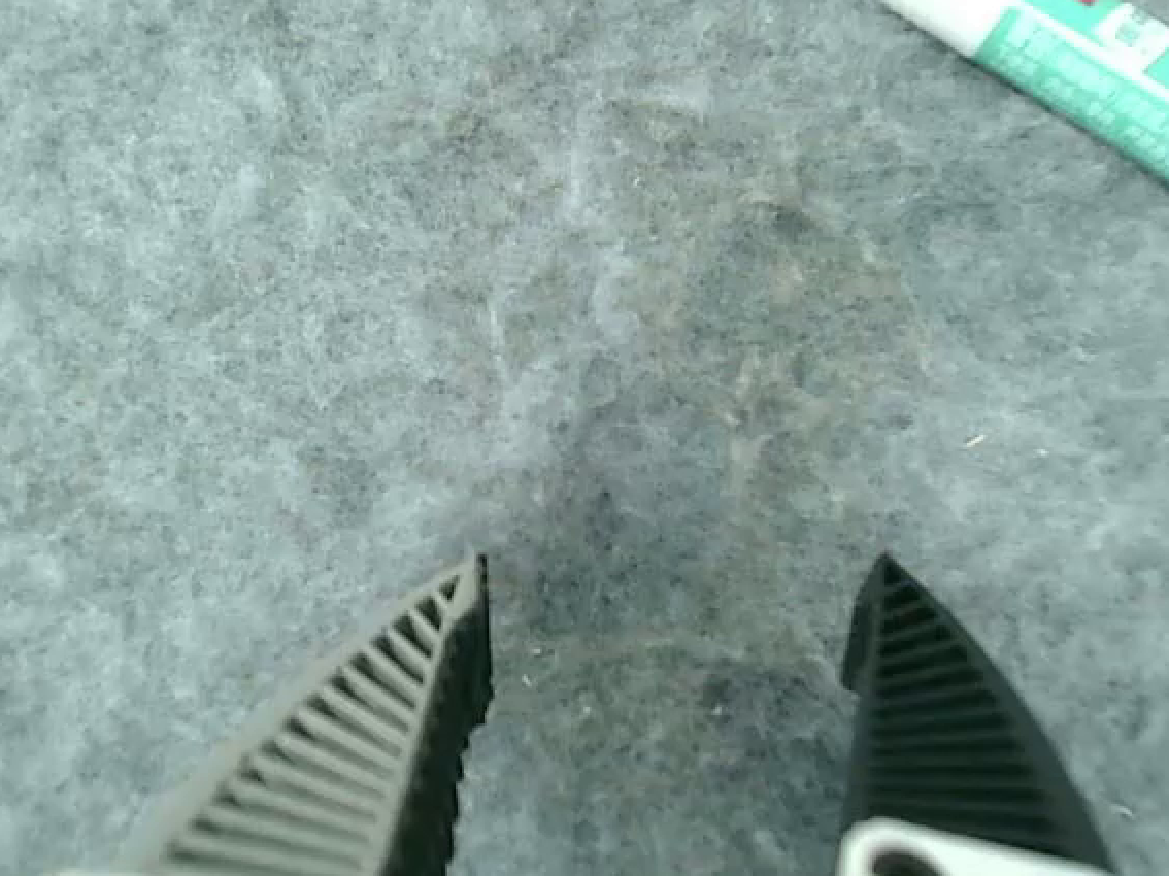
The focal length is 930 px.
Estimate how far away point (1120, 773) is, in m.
0.133
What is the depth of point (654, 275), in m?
0.150
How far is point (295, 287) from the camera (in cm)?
15.3
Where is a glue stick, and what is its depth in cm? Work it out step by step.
Pixel: (1099, 79)
Opposite edges: (1063, 117), (1133, 7)
Size in the image = sqrt((1133 - 1063)^2 + (117 - 7)^2) = 130 px
Real size ≈ 2.0 cm
Depth = focal length * real size / size in the image = 930 * 2.0 / 130 = 14.3 cm
